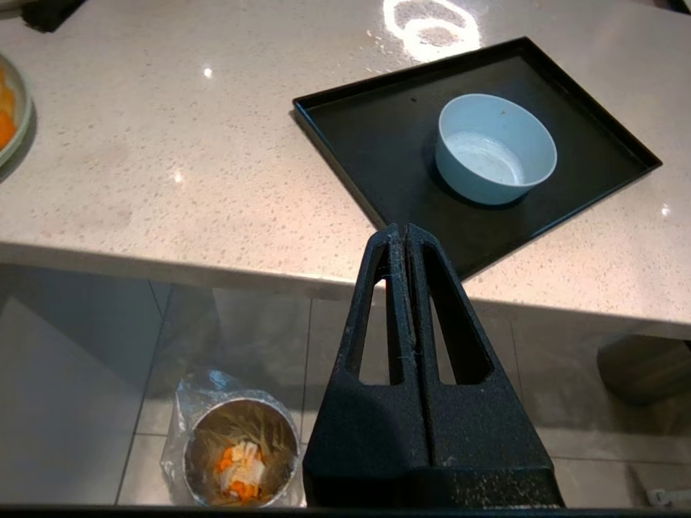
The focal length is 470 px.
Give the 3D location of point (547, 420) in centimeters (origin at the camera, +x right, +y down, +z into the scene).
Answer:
(53.6, 43.1, 121.7)

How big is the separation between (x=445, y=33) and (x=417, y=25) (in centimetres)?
3.9

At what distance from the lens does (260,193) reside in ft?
1.371

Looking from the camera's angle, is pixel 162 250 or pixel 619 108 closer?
pixel 162 250

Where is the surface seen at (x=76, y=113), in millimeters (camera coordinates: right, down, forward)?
(-238, -129, 421)

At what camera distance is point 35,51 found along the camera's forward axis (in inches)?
17.62

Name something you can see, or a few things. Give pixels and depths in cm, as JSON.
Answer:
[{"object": "scraps", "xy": [240, 470], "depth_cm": 97.4}]

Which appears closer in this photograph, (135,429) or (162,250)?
(162,250)

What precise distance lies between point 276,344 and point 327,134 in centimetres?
80.7

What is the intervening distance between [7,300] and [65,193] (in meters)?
0.144

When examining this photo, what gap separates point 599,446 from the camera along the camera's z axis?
1.211 meters

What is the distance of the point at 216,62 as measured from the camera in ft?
1.610

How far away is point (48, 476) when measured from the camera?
57.9 centimetres

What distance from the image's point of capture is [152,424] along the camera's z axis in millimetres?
1037

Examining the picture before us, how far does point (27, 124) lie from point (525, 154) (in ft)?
1.480

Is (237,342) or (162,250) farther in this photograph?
(237,342)

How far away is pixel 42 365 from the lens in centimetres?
52.6

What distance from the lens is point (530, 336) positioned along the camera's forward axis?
1.336 meters
